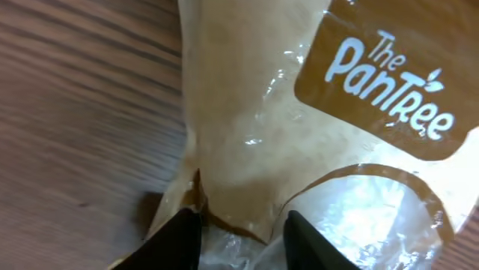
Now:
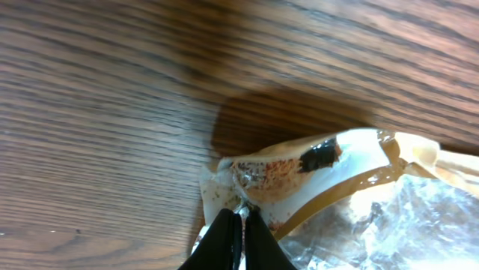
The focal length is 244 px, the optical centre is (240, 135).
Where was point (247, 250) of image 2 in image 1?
on the gripper
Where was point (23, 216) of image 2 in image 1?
out of view
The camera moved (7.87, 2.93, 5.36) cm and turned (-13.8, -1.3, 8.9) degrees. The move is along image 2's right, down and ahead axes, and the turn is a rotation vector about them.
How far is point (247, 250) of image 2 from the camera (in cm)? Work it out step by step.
Same point in image 1: it moves with the camera, so can't triangulate
Estimated depth ≈ 7.0 cm
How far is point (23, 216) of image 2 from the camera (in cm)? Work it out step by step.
Same point in image 1: out of view, so can't triangulate
Estimated depth ≈ 12.2 cm
